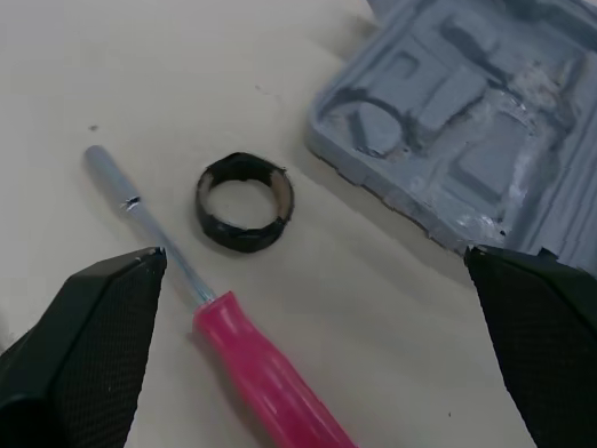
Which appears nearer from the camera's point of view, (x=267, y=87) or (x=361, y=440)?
(x=361, y=440)

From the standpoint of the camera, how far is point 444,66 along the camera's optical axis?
0.247 metres

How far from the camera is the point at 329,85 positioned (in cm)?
21.3

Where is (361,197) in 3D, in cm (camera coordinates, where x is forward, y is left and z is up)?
(20.6, -2.8, 1.2)

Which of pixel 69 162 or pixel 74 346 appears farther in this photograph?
pixel 69 162

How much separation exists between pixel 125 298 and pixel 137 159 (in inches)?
5.29

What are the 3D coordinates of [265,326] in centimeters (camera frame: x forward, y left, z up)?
(17.0, 1.3, -3.9)

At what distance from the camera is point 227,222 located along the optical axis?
6.92 inches

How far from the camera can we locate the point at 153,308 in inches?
3.74

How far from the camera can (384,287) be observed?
188mm

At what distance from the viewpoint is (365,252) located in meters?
0.194

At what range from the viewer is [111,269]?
0.258 feet

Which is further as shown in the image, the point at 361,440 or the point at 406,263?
the point at 406,263

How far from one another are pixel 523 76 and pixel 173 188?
0.204 m

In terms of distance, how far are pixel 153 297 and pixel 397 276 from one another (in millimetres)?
121

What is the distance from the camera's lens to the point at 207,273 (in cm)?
17.8

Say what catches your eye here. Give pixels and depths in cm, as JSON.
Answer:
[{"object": "tape roll", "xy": [244, 201], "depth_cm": 19.5}]

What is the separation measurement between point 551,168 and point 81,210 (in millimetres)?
221
